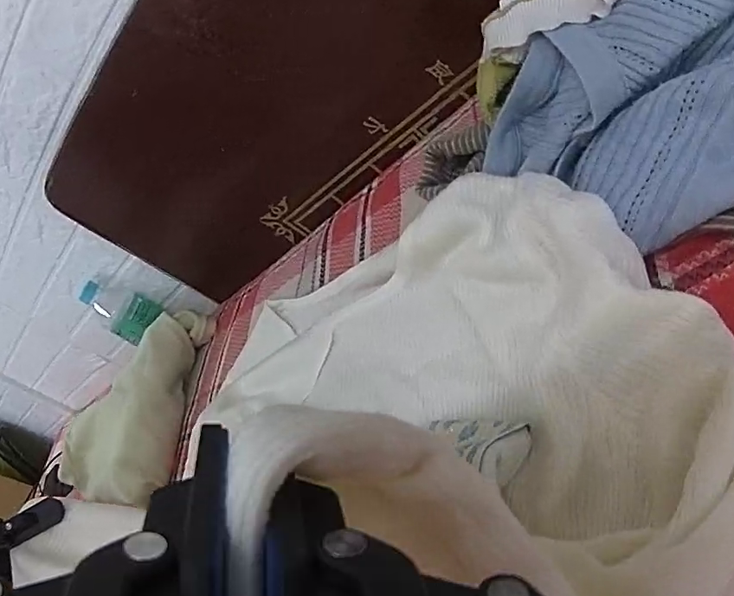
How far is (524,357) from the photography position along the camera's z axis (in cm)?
22.4

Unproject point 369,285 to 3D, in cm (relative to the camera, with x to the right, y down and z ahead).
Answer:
(0.1, -0.8, 33.2)

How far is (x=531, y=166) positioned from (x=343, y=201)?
253 mm

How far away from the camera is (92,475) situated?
49.0cm

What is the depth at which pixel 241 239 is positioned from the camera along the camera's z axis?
519 millimetres

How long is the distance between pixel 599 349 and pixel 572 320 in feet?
0.05

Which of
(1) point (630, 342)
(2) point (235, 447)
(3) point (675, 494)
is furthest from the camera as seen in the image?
(1) point (630, 342)

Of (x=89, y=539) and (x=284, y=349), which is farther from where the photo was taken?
(x=284, y=349)

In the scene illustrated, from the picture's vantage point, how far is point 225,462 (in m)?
0.10

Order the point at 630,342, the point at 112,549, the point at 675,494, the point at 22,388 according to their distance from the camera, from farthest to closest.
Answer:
the point at 22,388
the point at 630,342
the point at 675,494
the point at 112,549

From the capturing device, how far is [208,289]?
59.0 centimetres

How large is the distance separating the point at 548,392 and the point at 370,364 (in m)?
0.12

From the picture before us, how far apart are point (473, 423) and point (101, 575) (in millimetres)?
187

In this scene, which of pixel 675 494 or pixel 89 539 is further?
pixel 89 539

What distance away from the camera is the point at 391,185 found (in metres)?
0.39

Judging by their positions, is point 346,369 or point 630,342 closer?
point 630,342

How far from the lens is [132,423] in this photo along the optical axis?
1.526ft

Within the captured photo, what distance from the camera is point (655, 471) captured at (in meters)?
0.16

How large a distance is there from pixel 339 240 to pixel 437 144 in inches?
6.22

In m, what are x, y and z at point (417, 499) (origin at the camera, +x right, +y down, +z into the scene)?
(0.013, 0.047, 0.119)

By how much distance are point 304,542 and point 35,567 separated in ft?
0.92

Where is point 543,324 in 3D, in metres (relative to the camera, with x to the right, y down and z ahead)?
(0.075, 0.011, 0.217)

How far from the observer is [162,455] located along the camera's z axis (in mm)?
463
